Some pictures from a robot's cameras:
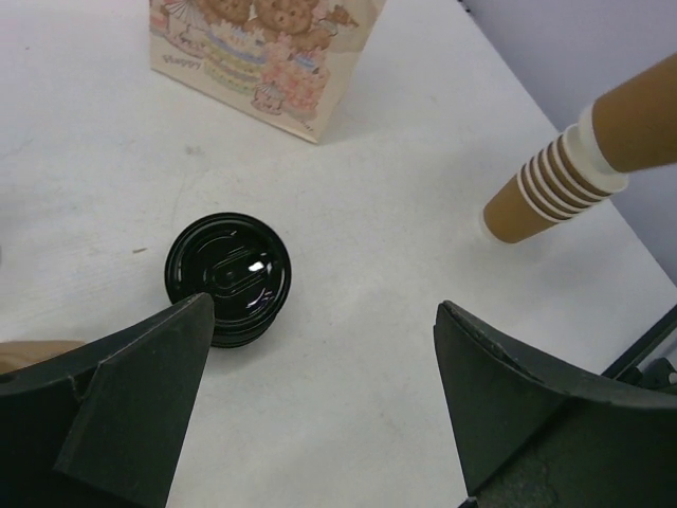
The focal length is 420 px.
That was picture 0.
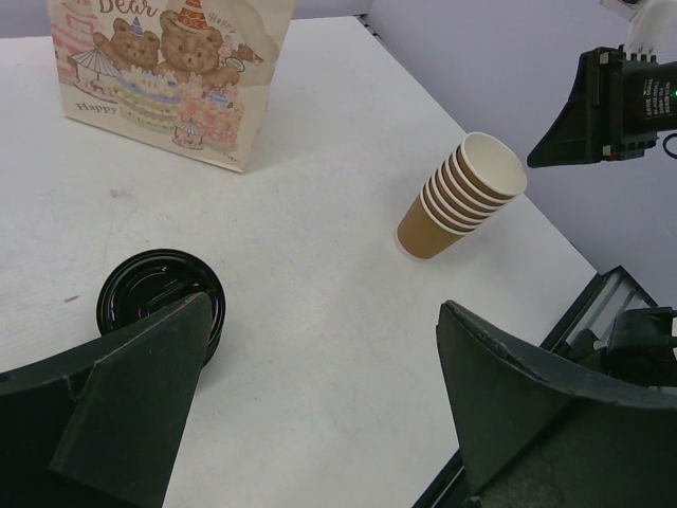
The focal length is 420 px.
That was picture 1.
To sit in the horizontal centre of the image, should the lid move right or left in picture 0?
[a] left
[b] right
[b] right
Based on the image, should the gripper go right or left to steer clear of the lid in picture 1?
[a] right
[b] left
[a] right
